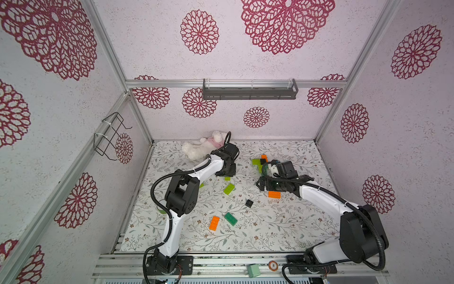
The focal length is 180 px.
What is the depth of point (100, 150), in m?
0.72
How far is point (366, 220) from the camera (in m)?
0.48
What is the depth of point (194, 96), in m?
1.02
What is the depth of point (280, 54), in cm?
85.4
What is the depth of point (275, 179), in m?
0.79
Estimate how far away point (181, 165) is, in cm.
110.6
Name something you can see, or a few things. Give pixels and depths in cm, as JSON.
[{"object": "orange lego brick", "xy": [213, 225], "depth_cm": 85.6}, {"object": "black lego block", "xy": [249, 203], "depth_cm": 92.2}, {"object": "dark green lego brick", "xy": [232, 220], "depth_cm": 87.1}]
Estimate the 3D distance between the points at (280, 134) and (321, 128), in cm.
26.8
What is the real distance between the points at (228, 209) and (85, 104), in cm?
77.9
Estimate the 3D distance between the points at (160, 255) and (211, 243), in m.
0.25
